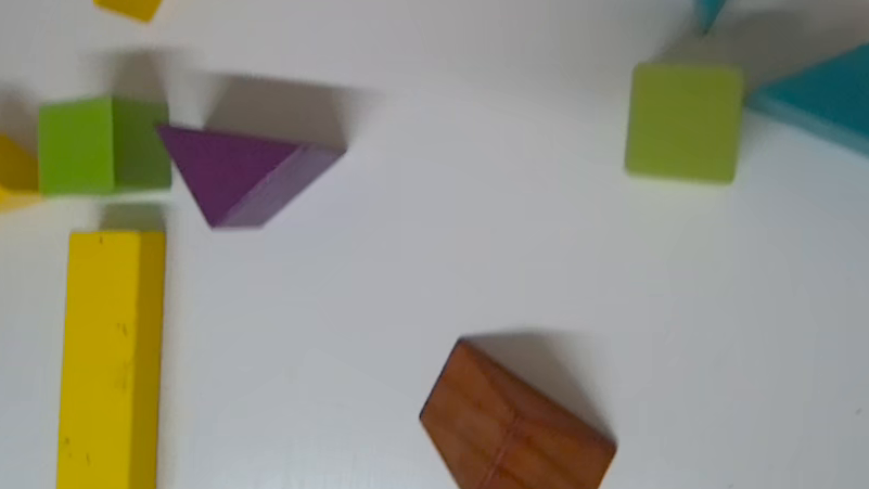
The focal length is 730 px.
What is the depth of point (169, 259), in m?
0.264
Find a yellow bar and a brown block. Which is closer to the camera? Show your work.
Yellow bar: at (112, 260), depth ~ 25.3 cm
Brown block: at (524, 459), depth ~ 20.7 cm
Compare the depths: 20.7 < 25.3
Closer: brown block
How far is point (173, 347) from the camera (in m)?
0.261
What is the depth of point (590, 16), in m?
0.238
